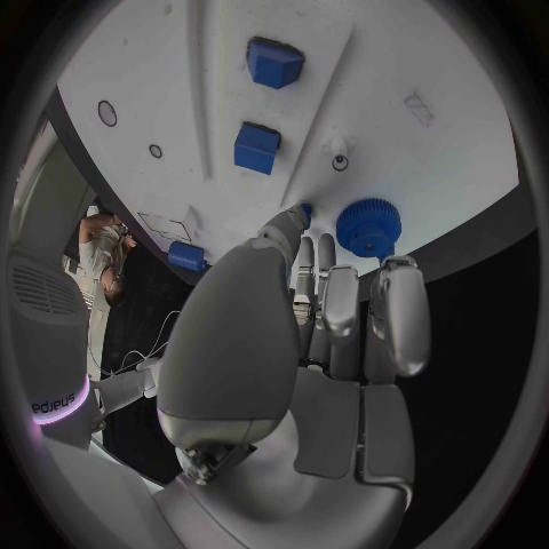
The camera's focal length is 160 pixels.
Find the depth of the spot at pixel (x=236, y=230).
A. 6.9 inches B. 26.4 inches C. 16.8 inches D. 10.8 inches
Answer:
A
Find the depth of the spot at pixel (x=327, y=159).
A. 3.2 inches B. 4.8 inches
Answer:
A
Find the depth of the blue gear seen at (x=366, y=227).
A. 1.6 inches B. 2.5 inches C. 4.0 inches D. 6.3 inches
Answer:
C
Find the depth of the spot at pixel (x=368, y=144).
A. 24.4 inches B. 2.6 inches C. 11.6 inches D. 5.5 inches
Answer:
B
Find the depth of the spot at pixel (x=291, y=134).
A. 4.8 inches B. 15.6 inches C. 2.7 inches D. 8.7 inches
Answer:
C
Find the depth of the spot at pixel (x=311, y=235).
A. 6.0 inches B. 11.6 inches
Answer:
A
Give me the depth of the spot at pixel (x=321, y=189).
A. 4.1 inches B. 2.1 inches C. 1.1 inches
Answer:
A
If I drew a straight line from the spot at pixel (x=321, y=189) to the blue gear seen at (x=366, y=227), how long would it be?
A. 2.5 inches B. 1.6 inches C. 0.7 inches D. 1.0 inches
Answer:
B
